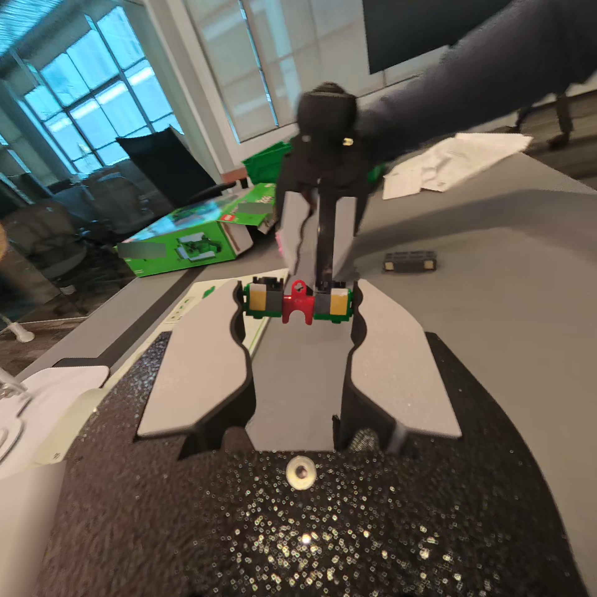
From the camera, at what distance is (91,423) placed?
0.062 m

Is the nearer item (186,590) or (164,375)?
(186,590)

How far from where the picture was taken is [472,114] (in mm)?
278

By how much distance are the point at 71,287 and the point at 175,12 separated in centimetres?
362.5

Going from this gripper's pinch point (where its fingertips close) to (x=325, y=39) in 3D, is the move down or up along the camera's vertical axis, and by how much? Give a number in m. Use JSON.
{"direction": "up", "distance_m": 3.157}

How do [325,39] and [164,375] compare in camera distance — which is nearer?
[164,375]

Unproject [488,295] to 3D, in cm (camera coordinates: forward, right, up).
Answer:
(22.2, 16.8, 0.3)

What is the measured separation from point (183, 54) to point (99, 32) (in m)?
1.130

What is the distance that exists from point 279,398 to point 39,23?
5.403 metres

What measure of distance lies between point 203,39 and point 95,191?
2464mm

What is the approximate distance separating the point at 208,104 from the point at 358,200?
4.629 meters

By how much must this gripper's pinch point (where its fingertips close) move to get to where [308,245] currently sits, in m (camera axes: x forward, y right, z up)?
(0.277, 0.017, 0.080)

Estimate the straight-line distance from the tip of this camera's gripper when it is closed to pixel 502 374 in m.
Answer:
0.150

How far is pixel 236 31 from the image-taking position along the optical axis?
3.213m

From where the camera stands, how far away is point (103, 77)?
142.86 inches

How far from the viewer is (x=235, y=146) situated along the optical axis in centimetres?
401.0

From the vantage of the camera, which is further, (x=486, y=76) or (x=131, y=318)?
(x=131, y=318)

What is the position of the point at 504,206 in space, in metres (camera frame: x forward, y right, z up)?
(0.328, 0.269, 0.120)

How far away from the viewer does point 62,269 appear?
7.485ft

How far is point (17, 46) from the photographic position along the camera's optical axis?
3187mm

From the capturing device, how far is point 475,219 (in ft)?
1.063

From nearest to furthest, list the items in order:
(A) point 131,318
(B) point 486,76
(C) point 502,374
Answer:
(C) point 502,374 < (B) point 486,76 < (A) point 131,318

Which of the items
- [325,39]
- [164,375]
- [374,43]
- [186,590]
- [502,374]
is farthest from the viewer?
[325,39]

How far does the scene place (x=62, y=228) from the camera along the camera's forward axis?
2.557 metres

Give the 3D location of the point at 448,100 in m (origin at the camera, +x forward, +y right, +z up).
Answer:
(0.270, 0.161, 0.213)

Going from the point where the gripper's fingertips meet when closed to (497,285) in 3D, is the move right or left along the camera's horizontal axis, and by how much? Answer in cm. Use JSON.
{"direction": "right", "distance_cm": 18.0}

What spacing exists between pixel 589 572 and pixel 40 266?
130.72 inches
